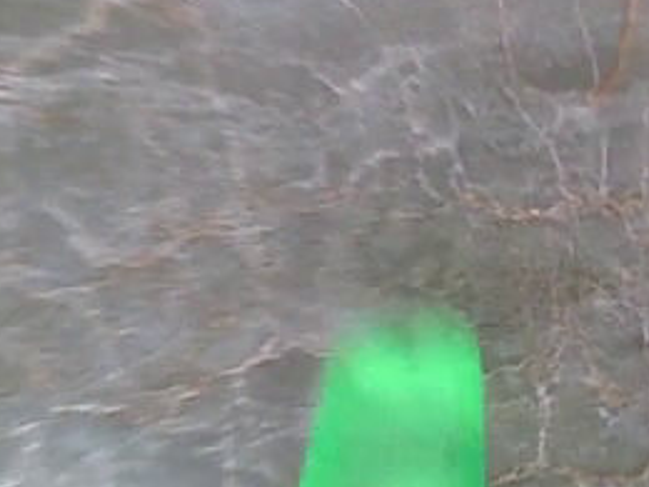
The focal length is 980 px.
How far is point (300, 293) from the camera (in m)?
0.151
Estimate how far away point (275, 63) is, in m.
0.148
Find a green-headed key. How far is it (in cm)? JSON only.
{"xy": [393, 425], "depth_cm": 13.8}
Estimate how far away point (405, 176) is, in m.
0.147
